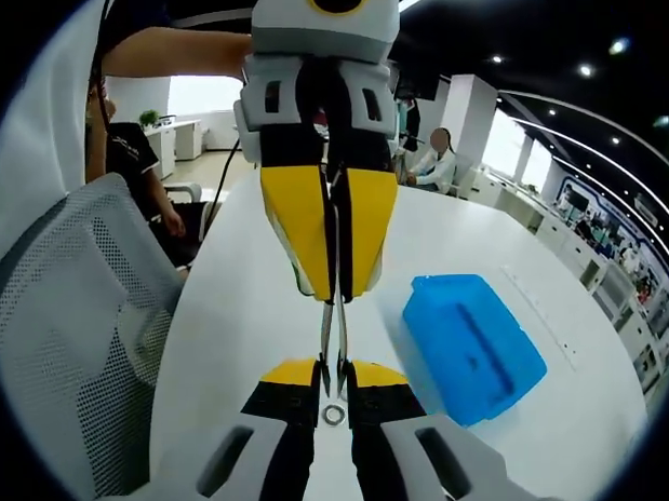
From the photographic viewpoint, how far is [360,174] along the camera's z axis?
0.267ft

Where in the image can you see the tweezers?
(342, 327)

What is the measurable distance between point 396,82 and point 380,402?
2.10m

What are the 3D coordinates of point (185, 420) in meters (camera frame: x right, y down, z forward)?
(-0.117, 0.131, 0.112)

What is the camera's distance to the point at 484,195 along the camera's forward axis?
2.69m

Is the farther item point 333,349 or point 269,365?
point 333,349

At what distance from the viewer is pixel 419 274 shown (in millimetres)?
334

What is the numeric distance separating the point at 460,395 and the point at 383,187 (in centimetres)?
18.7

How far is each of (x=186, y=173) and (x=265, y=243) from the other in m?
3.28

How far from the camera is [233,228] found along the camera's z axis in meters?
0.35

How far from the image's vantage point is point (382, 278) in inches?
12.22

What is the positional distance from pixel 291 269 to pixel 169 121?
4419 mm

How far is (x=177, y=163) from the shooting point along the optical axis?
120.07 inches

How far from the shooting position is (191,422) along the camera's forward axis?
113mm

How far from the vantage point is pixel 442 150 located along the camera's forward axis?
1979 millimetres

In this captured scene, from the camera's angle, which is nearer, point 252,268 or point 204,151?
point 252,268

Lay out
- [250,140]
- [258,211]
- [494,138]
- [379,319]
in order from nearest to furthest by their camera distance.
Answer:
1. [250,140]
2. [379,319]
3. [258,211]
4. [494,138]

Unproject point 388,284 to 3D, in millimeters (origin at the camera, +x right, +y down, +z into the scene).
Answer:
(73, 46, 301)

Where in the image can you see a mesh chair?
(64,320)
